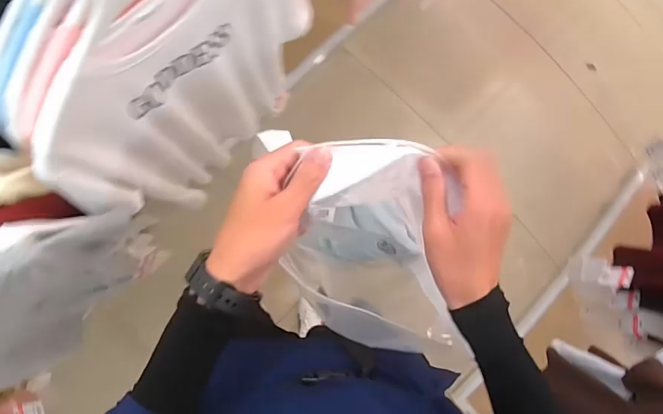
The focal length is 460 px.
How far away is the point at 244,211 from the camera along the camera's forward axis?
33.8cm

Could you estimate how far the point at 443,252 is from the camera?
0.344 metres

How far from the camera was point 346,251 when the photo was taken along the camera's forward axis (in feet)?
2.272

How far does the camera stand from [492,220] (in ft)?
1.099

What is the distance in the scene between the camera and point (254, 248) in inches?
12.93

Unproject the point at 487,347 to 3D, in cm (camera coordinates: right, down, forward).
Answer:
(13.8, 11.7, 36.9)

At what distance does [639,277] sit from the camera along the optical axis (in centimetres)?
84.3

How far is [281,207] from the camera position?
0.337 meters

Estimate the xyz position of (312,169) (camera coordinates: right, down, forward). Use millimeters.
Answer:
(-14, -28, 347)

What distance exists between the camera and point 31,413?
0.799 metres

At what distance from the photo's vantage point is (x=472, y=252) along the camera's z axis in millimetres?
337

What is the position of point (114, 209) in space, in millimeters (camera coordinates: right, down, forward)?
(-287, -6, 565)
